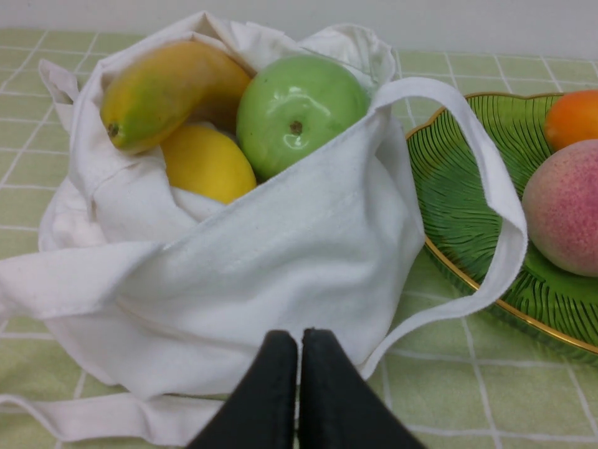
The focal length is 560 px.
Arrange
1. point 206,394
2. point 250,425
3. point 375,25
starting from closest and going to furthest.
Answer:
point 250,425, point 206,394, point 375,25

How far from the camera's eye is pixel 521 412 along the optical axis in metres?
0.262

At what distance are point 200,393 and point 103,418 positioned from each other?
42mm

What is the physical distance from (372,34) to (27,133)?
0.837 ft

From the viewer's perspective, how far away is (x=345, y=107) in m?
0.293

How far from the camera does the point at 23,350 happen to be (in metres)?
0.265

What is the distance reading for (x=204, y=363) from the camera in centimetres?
23.1

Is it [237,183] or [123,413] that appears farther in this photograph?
[237,183]

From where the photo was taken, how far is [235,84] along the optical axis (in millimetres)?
332

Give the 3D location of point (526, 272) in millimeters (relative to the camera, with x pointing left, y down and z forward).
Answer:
(-132, 28, 329)

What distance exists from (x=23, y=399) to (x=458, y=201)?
275 mm

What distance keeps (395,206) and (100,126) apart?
0.133 meters

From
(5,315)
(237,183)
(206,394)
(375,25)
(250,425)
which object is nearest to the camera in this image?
(250,425)

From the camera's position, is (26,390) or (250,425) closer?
(250,425)

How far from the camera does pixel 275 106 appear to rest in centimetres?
29.7

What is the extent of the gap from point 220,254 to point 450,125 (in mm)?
240

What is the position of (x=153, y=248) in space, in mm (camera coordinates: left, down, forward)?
(52, 9, 201)

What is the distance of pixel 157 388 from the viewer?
230mm

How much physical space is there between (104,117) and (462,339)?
20.2cm

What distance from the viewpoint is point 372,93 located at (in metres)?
0.309

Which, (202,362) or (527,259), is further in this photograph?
(527,259)

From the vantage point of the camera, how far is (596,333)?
29.8 centimetres

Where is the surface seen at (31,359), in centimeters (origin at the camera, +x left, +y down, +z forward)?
(12.5, 6.3, 26.2)
